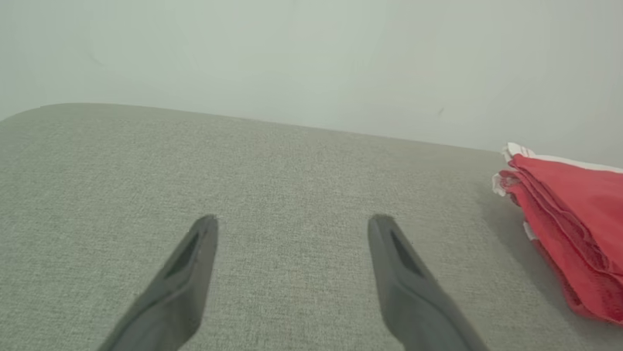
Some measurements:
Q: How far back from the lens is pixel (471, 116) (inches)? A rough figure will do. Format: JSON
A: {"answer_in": 27}
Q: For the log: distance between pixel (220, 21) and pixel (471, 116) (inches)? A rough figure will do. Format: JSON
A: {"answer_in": 18}
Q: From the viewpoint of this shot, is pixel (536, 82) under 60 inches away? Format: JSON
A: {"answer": true}
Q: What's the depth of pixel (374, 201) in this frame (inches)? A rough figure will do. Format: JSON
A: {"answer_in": 13}
